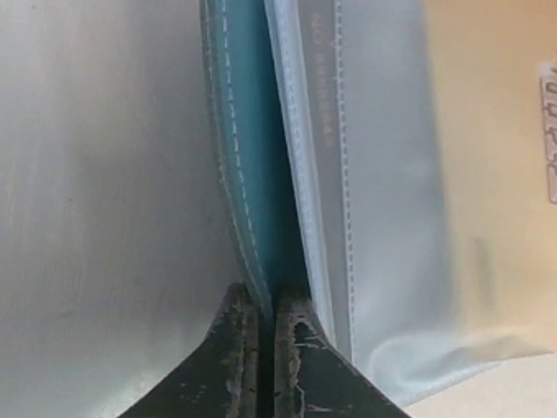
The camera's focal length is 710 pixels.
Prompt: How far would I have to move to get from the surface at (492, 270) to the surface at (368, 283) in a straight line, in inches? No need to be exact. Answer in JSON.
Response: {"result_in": 1}

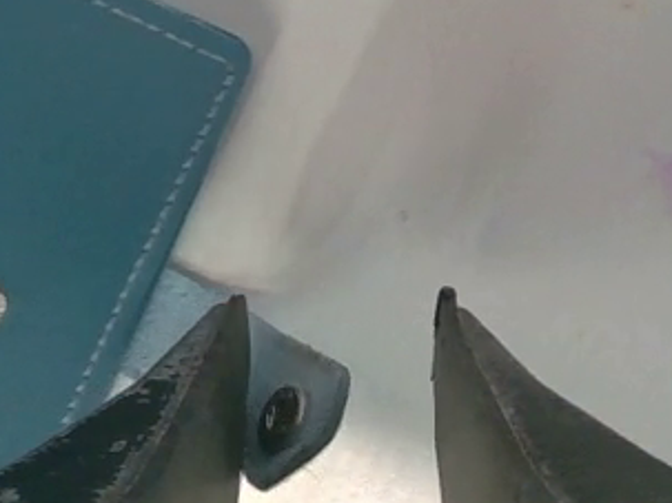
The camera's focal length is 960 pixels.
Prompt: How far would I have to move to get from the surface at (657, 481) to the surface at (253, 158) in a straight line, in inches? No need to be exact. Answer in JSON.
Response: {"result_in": 4}

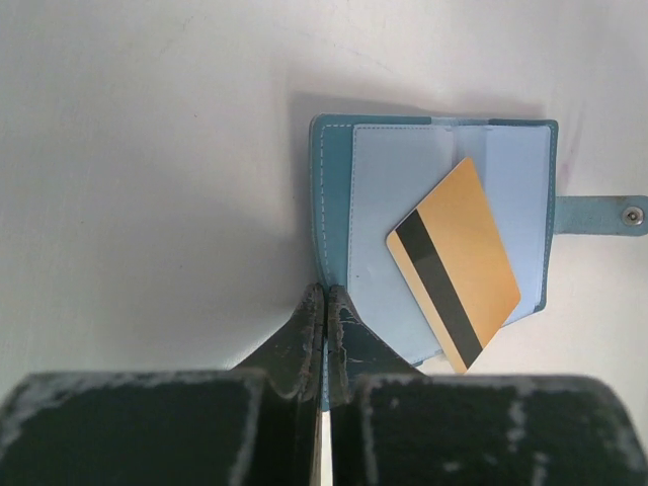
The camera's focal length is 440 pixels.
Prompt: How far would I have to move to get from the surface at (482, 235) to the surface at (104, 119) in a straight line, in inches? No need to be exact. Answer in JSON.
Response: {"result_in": 6}

